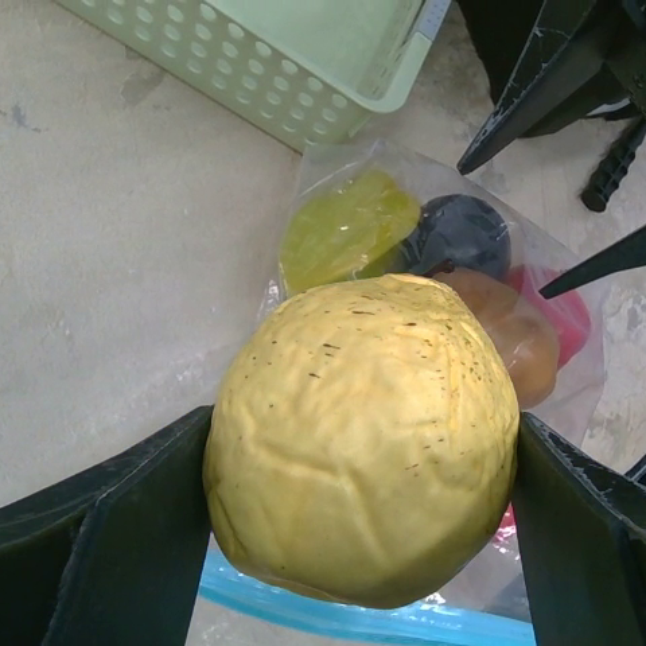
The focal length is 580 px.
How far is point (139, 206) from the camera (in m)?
0.314
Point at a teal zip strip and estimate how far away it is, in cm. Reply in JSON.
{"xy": [226, 586], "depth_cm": 22.1}
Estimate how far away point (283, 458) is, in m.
0.109
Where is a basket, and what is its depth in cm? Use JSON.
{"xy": [306, 63], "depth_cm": 28.3}
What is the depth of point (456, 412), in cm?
11.5
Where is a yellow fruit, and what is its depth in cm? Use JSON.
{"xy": [357, 471], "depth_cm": 10.6}
